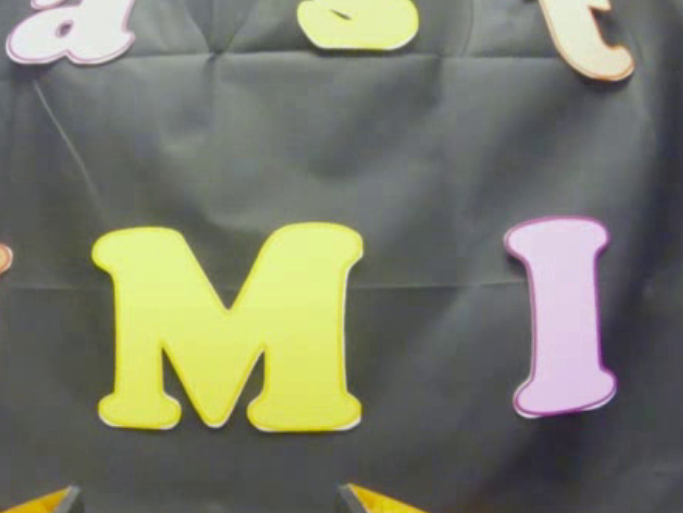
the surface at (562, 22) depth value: 79.9 centimeters
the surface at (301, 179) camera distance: 69.7 centimeters
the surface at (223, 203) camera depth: 67.2 centimeters
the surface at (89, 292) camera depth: 63.9 centimeters
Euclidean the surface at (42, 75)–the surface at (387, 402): 79.0 centimeters
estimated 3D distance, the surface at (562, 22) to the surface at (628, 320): 58.9 centimeters
